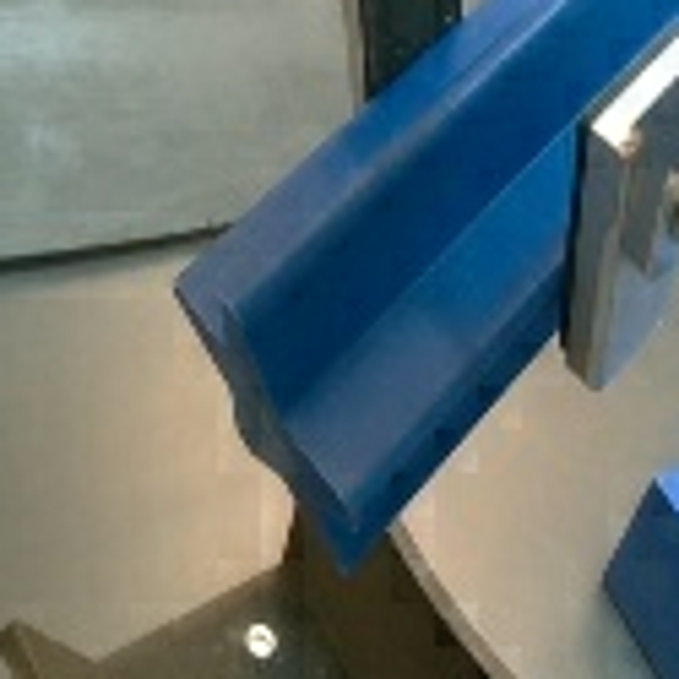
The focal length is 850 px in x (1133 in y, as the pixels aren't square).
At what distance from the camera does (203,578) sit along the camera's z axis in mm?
307

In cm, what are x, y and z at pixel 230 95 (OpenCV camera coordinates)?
(-5.3, -9.2, 44.2)

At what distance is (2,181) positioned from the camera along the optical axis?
374 millimetres

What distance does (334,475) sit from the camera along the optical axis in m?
0.122

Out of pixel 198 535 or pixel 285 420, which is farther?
pixel 198 535

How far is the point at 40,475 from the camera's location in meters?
0.317

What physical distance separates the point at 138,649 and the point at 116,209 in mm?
177

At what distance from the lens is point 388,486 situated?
12.2 centimetres

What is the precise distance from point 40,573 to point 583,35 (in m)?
0.223

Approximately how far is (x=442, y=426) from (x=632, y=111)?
0.043m

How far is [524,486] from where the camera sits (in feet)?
1.259

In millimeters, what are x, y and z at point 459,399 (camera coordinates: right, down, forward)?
(18, 7, 126)

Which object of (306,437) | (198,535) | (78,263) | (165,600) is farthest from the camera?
(78,263)

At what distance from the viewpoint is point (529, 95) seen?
0.478 feet

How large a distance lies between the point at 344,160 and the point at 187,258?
0.963 feet

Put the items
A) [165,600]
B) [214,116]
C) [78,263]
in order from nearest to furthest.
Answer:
1. [165,600]
2. [78,263]
3. [214,116]

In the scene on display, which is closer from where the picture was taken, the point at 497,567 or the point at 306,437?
the point at 306,437

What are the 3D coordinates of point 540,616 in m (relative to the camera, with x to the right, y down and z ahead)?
(0.082, 0.085, 0.337)

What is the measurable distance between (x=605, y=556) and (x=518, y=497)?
4.4cm

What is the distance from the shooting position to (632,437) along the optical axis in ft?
1.411

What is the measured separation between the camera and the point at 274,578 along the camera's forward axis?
306mm

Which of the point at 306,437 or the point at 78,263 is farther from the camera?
the point at 78,263

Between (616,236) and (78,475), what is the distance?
25.0 cm
